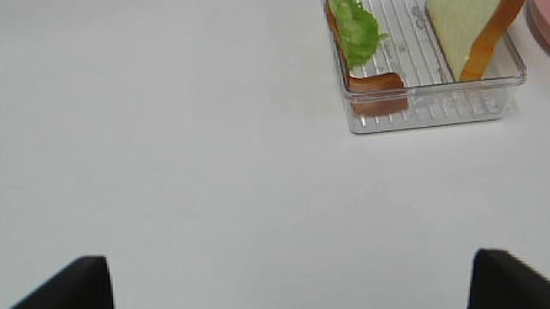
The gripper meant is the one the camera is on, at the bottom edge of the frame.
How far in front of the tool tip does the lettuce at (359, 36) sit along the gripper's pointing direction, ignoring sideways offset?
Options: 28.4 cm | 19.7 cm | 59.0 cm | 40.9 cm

40.9 cm

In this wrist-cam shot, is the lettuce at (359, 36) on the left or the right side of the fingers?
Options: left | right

right

